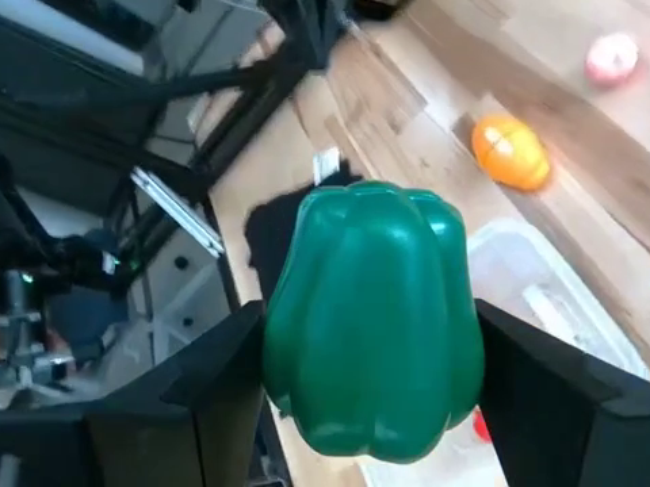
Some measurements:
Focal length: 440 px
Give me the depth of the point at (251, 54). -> About 68.6 centimeters
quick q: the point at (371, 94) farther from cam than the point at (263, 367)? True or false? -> True
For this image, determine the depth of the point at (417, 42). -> About 46.1 centimeters
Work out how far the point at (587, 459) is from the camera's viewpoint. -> About 6.1 centimeters
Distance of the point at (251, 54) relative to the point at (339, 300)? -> About 69.0 centimeters
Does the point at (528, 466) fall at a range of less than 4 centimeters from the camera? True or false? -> False
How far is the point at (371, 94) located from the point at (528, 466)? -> About 46.1 centimeters
